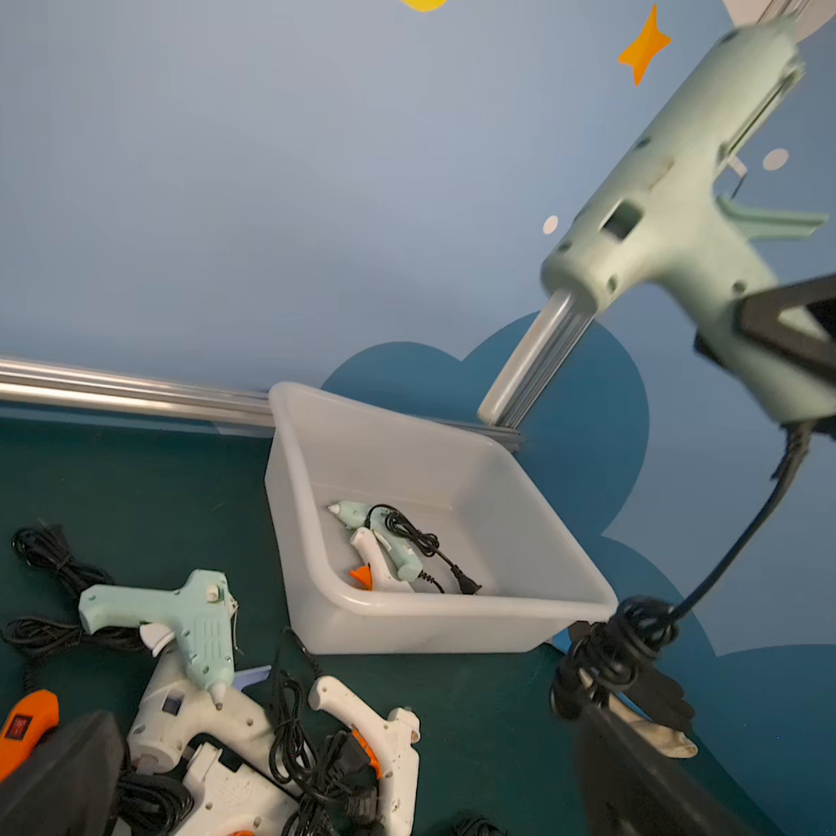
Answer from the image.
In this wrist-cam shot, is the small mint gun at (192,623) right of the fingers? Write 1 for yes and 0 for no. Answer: 0
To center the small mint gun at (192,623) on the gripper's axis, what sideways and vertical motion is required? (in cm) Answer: 11.8 centimeters to the left / 17.9 centimeters down
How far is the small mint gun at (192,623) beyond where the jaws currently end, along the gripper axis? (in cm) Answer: 18.8 centimeters
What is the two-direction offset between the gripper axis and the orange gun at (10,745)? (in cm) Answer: 20.6 centimeters to the left / 19.0 centimeters down
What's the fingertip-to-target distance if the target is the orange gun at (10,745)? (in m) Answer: 0.301 meters
